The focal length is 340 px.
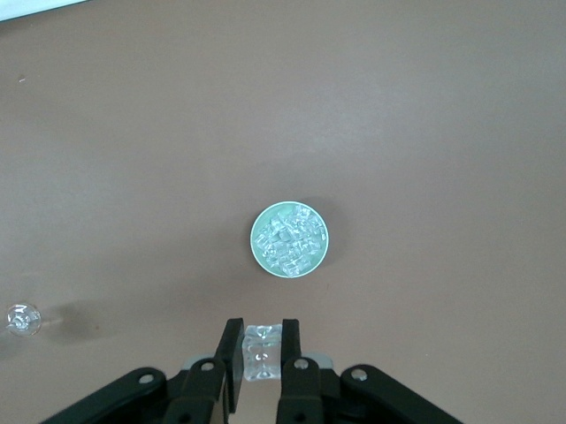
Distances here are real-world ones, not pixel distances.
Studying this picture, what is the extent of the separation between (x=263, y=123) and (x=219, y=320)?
15.07 inches

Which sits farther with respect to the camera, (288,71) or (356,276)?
(356,276)

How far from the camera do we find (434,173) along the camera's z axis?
0.61 meters

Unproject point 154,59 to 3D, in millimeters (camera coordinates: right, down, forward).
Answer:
(-231, -273, 601)

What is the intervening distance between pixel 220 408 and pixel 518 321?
2.399ft

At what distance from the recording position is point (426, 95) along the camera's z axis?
59.8cm

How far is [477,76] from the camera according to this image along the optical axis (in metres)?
0.59

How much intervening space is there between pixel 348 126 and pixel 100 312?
1.941 feet

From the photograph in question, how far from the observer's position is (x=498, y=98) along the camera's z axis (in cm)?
59.5

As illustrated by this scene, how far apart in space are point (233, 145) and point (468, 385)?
65.0 cm

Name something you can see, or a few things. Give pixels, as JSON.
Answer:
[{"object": "clear ice cube", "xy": [260, 359]}]

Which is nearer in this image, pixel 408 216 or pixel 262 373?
pixel 262 373

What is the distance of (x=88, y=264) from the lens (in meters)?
0.65

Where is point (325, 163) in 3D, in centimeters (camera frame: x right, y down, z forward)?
(7.2, -8.9, 61.8)

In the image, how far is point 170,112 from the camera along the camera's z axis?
0.61 m

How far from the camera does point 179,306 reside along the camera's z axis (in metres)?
0.66

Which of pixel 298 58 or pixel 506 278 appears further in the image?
pixel 506 278

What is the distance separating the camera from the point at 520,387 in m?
0.67
